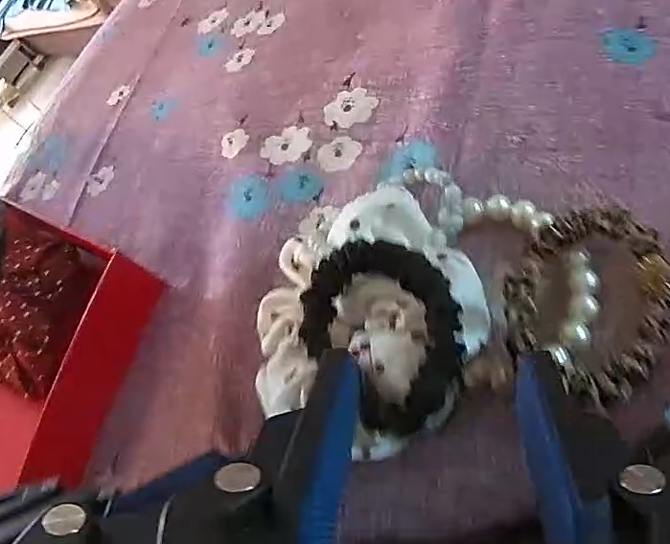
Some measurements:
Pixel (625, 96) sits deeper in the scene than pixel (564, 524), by 12.1 centimeters.
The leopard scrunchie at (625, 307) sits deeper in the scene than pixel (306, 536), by 8.5 centimeters.
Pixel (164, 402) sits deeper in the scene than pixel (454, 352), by 9.4 centimeters.
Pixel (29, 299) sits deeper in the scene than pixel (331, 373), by 16.4 centimeters.
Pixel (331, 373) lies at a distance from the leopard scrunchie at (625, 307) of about 9.9 centimeters.
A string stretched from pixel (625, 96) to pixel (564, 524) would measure 17.7 centimeters.
